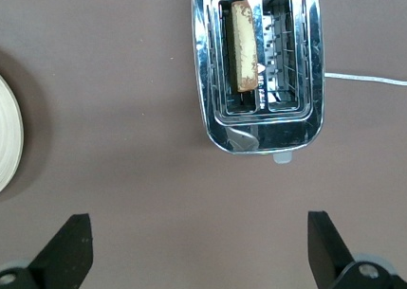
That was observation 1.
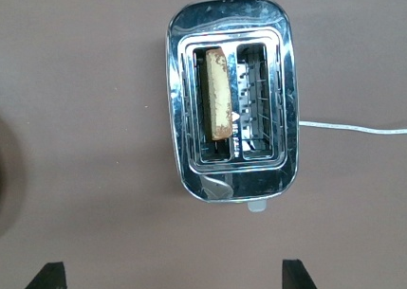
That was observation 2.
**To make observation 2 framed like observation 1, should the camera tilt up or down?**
down

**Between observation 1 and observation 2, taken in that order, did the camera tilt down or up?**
up

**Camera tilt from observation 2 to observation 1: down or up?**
down

